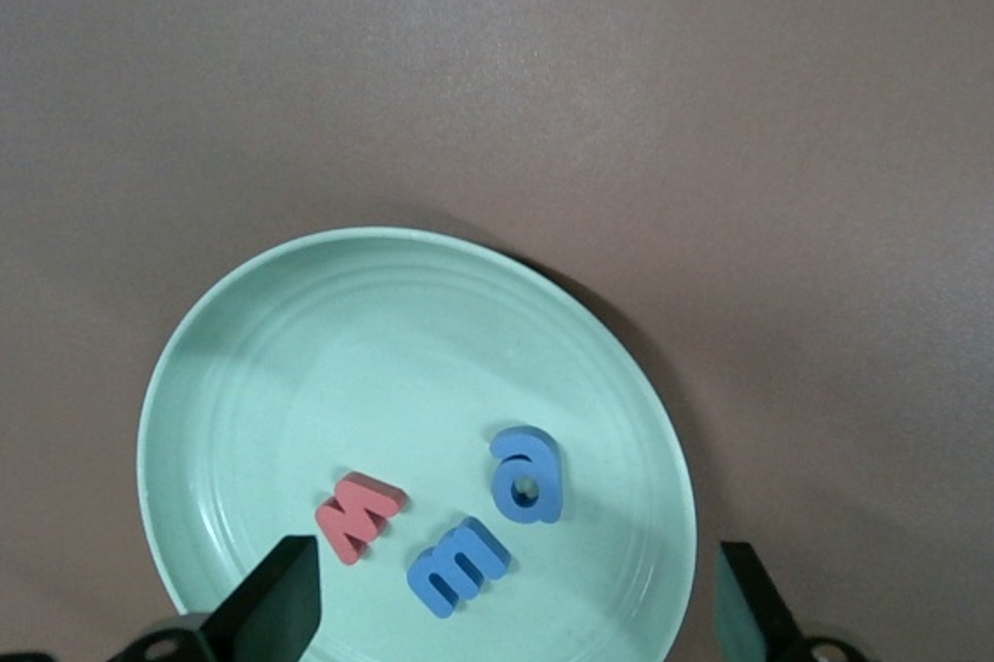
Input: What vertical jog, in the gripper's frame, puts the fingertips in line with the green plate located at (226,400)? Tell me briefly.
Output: A correction of 24 mm up.
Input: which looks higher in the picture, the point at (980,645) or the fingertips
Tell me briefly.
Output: The fingertips are higher in the picture.
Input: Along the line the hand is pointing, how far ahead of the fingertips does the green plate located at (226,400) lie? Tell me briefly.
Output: Estimated 91 mm.
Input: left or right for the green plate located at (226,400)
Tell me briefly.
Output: The green plate located at (226,400)? left.
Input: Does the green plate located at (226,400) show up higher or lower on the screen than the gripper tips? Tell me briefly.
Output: The green plate located at (226,400) is higher in the photo.
